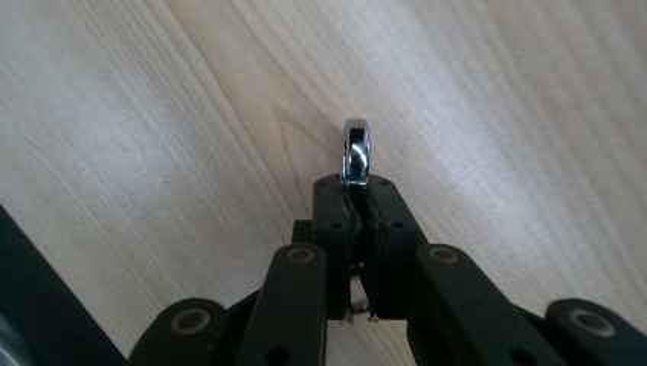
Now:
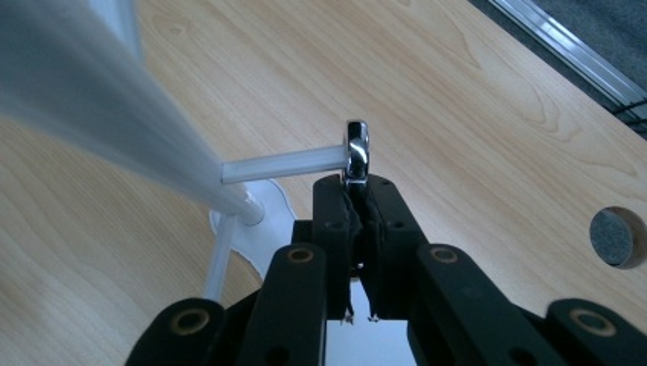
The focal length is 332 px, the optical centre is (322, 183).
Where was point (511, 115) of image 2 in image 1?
out of view
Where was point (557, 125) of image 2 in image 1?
out of view
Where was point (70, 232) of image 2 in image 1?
out of view
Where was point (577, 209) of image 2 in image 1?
out of view
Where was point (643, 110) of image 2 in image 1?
out of view
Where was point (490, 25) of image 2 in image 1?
out of view
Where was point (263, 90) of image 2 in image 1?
out of view
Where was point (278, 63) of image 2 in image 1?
out of view
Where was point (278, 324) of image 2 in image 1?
on the gripper
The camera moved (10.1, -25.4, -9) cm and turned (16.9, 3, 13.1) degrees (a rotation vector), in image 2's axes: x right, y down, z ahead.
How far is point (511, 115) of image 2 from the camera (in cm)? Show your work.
Match in image 1: out of view, so can't triangulate
Estimated depth ≈ 27.7 cm
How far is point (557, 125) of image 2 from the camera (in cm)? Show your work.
Match in image 1: out of view, so can't triangulate
Estimated depth ≈ 27.7 cm
